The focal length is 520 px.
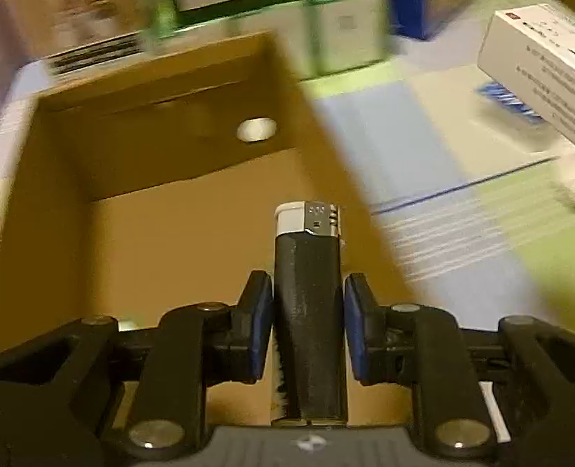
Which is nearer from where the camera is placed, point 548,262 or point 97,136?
point 548,262

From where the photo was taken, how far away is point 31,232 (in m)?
0.335

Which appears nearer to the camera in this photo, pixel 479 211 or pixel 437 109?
pixel 479 211

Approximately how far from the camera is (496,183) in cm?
43.1

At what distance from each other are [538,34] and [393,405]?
22.2cm

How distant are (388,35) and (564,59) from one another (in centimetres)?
44.3

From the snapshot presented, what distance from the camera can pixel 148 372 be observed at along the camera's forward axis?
0.263 feet

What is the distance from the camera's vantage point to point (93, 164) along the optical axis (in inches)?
17.86

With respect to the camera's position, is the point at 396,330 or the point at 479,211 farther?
the point at 479,211

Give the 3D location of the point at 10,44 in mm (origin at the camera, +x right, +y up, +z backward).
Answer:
(-882, 560, -1399)

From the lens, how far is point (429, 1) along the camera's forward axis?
562mm

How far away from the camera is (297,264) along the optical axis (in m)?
0.159

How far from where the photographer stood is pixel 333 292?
0.152 m

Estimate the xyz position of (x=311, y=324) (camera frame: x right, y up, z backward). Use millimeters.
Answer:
(6, -26, -145)

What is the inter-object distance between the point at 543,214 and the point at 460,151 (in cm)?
10.5

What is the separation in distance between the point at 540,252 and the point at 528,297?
46 mm

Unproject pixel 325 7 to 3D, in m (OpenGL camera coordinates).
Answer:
(0.039, 0.237, -0.513)

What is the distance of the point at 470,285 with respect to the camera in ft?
1.214

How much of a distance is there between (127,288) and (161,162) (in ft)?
0.409

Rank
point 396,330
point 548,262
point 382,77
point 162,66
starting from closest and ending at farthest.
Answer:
1. point 396,330
2. point 548,262
3. point 162,66
4. point 382,77

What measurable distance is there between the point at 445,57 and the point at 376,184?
22.8 cm

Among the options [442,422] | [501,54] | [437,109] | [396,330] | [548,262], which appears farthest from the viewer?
[437,109]

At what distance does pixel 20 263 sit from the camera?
30.6 centimetres
